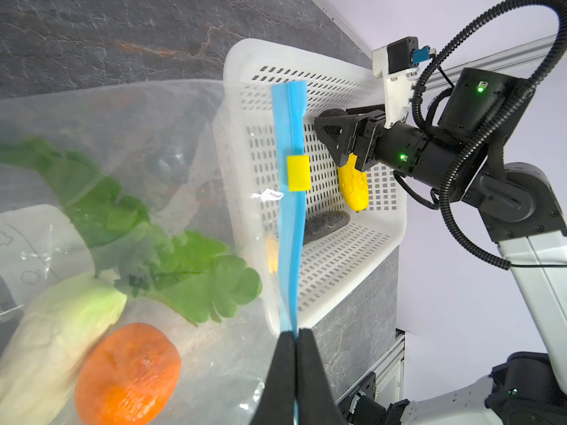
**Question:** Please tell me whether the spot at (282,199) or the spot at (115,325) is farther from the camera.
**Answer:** the spot at (115,325)

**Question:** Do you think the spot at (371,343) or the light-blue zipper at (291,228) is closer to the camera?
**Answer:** the light-blue zipper at (291,228)

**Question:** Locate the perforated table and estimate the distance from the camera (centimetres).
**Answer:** I can't find the perforated table in this picture.

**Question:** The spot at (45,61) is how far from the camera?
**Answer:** around 19.0cm

